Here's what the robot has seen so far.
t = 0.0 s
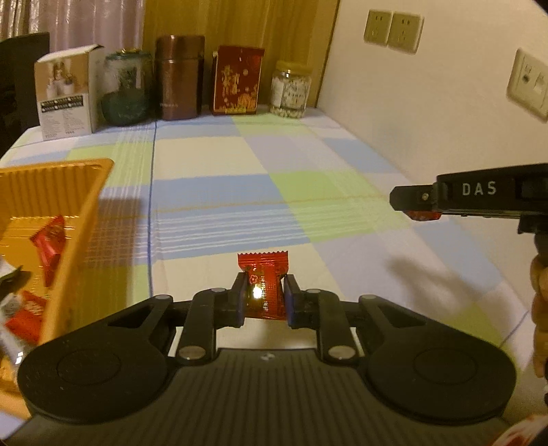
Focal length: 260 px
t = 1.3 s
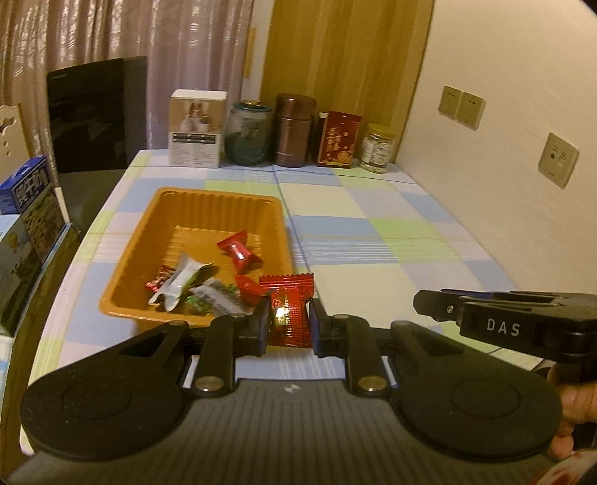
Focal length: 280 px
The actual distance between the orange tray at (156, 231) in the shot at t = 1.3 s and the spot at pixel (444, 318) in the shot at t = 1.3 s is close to 0.386 meters.
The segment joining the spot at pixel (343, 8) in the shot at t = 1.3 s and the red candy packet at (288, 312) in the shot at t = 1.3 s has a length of 0.836 meters.
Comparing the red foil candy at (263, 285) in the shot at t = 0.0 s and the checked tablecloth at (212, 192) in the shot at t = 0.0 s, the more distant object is the checked tablecloth.
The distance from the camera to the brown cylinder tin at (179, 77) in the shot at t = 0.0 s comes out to 0.463 meters.
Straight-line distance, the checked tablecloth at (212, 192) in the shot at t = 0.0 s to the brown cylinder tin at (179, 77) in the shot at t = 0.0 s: 0.314 meters.
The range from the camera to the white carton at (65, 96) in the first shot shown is 0.351 meters.
